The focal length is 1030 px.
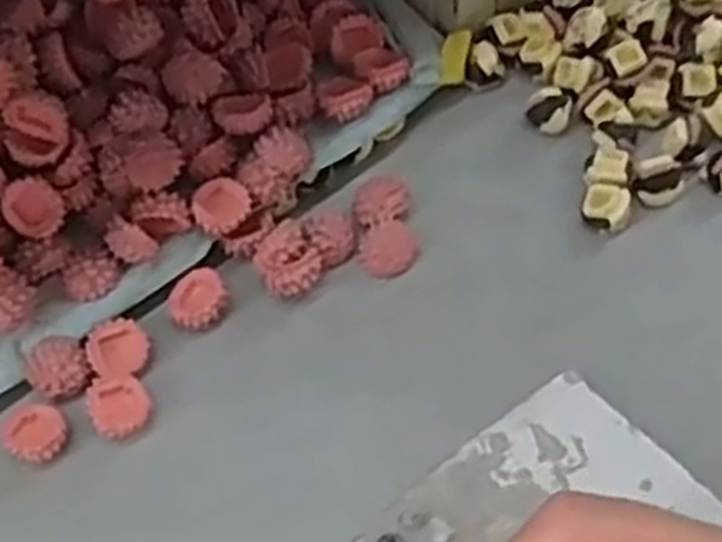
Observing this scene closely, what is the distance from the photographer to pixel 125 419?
1.054ft

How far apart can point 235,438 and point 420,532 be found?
0.065 meters

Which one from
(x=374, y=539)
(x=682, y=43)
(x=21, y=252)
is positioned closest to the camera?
(x=374, y=539)

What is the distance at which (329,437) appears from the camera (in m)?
0.318

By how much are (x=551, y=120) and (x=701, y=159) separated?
0.174ft

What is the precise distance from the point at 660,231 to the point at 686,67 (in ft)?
0.215

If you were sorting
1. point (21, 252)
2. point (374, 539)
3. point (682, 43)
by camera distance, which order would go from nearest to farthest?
point (374, 539), point (21, 252), point (682, 43)

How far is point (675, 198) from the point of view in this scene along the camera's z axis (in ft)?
1.162

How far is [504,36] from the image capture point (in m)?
0.385

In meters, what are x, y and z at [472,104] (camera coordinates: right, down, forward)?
(0.042, -0.062, 0.383)

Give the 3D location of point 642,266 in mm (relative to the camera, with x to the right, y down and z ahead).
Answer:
(93, -2, 344)

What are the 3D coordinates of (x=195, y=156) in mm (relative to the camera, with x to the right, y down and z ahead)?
(-56, -39, 346)

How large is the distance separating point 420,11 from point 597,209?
10.4cm

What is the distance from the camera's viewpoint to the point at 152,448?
0.321 m

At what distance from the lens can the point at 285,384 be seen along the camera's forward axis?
32.8 centimetres

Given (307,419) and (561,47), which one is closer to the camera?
(307,419)

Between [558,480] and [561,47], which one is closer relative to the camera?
[558,480]

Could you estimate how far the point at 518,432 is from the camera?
31.4 centimetres

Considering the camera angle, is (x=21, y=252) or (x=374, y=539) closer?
(x=374, y=539)

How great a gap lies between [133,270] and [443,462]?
12.0 centimetres

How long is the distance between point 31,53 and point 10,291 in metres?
0.082

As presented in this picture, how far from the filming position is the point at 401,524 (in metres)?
0.303

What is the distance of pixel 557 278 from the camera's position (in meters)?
0.343
